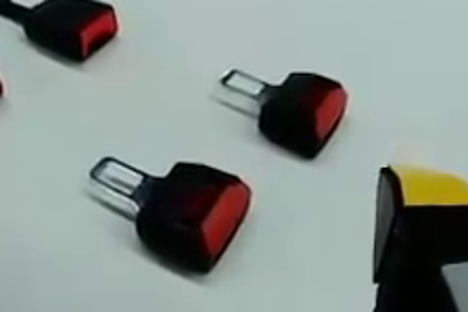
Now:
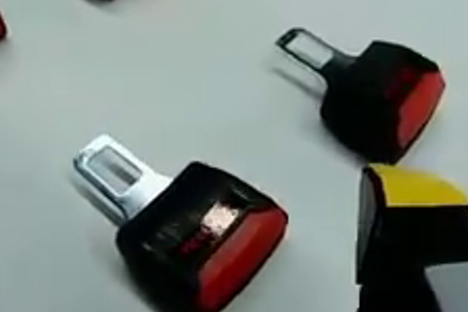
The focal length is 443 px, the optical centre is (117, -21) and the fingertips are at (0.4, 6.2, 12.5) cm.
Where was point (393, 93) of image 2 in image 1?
[309, 105]
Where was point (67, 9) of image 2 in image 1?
[46, 70]
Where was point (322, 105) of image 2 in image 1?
[259, 121]
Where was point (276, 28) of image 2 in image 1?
[217, 71]
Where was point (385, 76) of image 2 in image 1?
[302, 95]
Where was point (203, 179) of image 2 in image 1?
[188, 172]
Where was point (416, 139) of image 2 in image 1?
[331, 134]
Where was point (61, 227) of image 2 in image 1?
[86, 225]
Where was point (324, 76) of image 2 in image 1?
[258, 101]
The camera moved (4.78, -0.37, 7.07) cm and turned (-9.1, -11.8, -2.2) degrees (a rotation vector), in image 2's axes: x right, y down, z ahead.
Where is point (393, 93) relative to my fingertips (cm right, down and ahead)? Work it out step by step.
Match in image 1: (309, 105)
Lens distortion: large, but it mostly cancels out here
Without the rotation = (309, 105) rotated by (9.1, 11.8, 2.2) degrees = (416, 51)
Shift in y = 51 - 93 = -42 px
Pixels from centre = 51 - (-21) = 72 px
Depth = (focal length · move down - pixels from centre · move ahead) / shift = (443 · (-0.37) - 72 · 7.07) / (-42) = (-163.91 - 509.04) / (-42) = -672.95 / (-42) = 16.0 cm
Right of the camera ≈ 11.9 cm
Down from the camera ≈ 4.9 cm
From the fingertips = (right, down, depth) - fingertips = (11.9, 4.9, 16.0) - (0.4, 6.2, 12.5) = (11.5, -1.3, 3.5) cm
Between the fingers? no
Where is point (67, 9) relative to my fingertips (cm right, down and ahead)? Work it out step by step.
Match in image 1: (46, 70)
Lens distortion: small
Without the rotation = (46, 70) rotated by (9.1, 11.8, 2.2) degrees = (136, -3)
Shift in x = 136 - 67 = 69 px
Pixels from centre = 136 - 117 = 19 px
Depth = (focal length · move right - pixels from centre · move ahead) / shift = (443 · 4.78 - 19 · 7.07) / 69 = (2117.54 - 134.33) / 69 = 1983.21 / 69 = 28.7 cm
Right of the camera = (x - centre x) · depth / focal length = (67 - 117) · 28.7 / 443 = -3.2 cm
Down from the camera = (y - centre y) · depth / focal length = (9 - (-21)) · 28.7 / 443 = 1.9 cm
From the fingertips = (right, down, depth) - fingertips = (-3.2, 1.9, 28.7) - (0.4, 6.2, 12.5) = (-3.6, -4.3, 16.2) cm
Between the fingers? no
